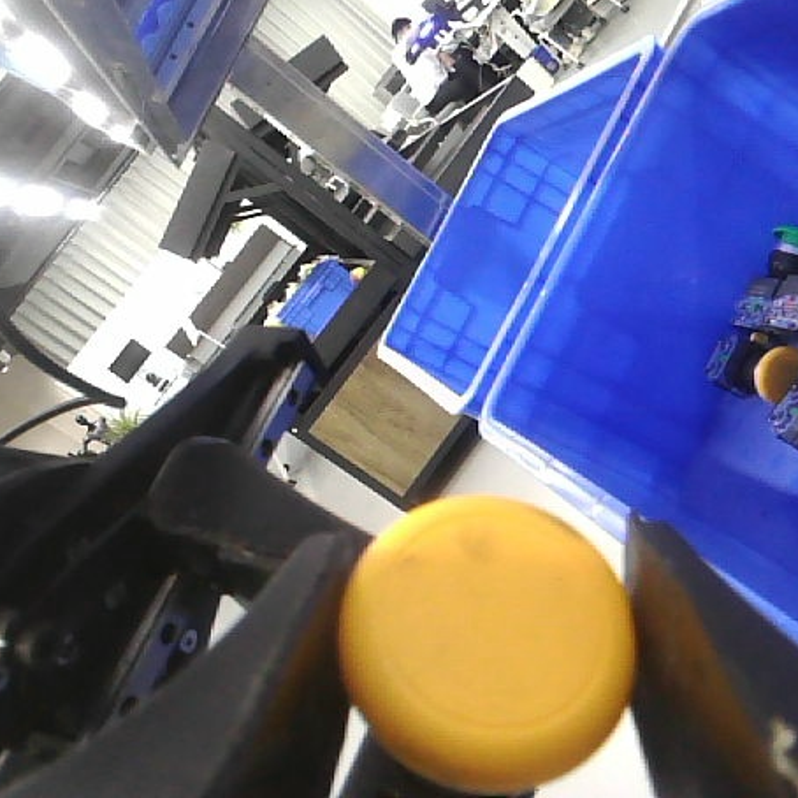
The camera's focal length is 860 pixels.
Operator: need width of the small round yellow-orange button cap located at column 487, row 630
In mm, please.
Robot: About 33 millimetres.
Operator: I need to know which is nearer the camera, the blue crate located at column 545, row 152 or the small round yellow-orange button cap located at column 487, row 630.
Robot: The small round yellow-orange button cap, it seems.
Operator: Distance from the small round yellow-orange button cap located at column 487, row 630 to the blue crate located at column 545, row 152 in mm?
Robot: Best guess: 994 millimetres.
